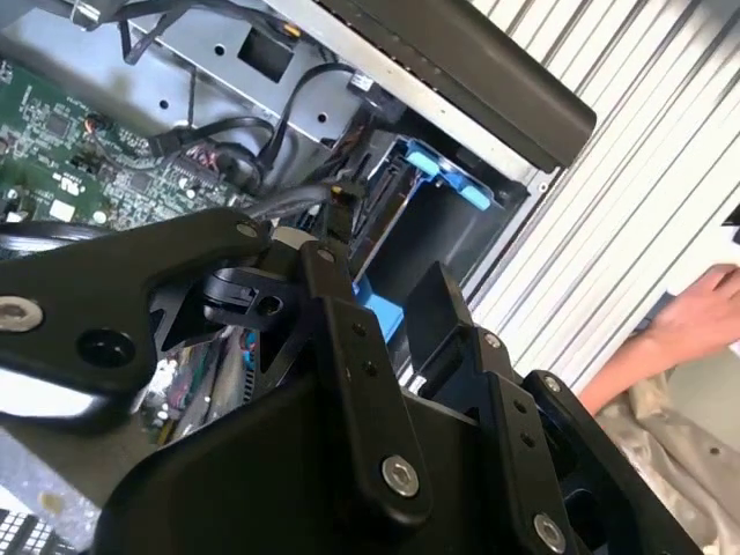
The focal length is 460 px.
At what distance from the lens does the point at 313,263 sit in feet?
0.371

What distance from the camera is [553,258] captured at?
42.7 cm

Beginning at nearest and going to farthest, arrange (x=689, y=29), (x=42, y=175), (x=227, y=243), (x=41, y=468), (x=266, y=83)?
(x=41, y=468) → (x=227, y=243) → (x=266, y=83) → (x=42, y=175) → (x=689, y=29)

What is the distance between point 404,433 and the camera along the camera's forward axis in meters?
0.071

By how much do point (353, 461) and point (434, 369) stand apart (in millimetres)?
62

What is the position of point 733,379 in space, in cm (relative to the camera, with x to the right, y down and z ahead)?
(62.3, 17.6, 77.3)

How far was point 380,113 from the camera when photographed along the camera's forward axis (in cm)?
22.6

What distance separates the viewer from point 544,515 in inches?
2.71

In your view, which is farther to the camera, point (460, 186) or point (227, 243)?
point (460, 186)

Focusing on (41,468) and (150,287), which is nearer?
(41,468)

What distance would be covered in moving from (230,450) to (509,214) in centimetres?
19.3

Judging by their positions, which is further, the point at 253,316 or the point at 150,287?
the point at 253,316

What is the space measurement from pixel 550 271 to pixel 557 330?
0.068 metres

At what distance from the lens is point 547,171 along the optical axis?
212 millimetres

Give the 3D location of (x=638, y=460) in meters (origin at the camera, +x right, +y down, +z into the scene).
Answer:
(0.389, 0.265, 0.651)

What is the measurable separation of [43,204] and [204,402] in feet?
0.578

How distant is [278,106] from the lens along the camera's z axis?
246mm

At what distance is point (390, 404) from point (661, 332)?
26.07 inches

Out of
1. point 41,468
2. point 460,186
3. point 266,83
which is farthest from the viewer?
point 266,83

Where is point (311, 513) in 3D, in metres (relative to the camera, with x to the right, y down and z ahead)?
(-0.008, 0.032, 0.061)

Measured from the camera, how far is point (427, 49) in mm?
183

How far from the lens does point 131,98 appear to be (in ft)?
1.019

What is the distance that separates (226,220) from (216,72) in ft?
0.546
